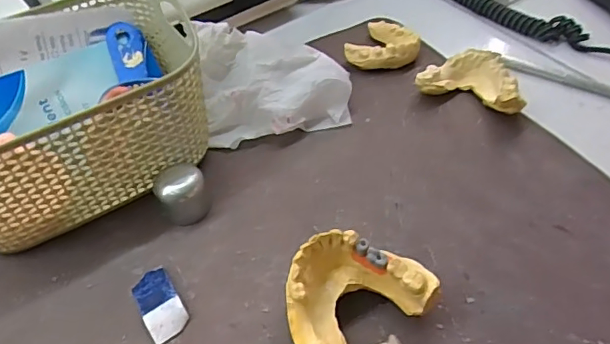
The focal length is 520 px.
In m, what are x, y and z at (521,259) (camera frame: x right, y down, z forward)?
(0.121, 0.049, 0.288)

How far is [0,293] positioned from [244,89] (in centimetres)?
18.8

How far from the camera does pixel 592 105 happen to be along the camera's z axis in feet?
1.23

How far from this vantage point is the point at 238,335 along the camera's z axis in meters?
0.26

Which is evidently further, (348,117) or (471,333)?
(348,117)

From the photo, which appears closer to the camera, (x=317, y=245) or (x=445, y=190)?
(x=317, y=245)

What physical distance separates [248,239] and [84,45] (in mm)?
172

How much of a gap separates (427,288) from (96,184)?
0.612 ft

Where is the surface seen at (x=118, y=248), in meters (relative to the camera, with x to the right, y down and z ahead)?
(-0.109, 0.044, 0.301)

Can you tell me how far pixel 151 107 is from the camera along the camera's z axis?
10.92 inches

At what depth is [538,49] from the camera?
0.42 meters

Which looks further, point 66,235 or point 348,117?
point 348,117

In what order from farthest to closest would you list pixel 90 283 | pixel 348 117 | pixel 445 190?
pixel 348 117 → pixel 445 190 → pixel 90 283

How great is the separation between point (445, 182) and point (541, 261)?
0.235ft

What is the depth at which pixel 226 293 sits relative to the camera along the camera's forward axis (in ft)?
0.92

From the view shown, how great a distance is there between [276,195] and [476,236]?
122mm

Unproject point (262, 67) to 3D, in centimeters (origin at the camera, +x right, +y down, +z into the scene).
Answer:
(-2.9, -7.2, 35.5)

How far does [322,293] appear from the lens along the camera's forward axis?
26.2 centimetres

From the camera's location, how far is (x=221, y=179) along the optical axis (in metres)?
0.33

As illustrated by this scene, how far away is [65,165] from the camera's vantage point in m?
0.27

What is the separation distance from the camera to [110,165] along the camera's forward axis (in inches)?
11.21

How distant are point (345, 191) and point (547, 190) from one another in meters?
0.13

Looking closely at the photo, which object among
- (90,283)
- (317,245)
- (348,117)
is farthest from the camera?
(348,117)
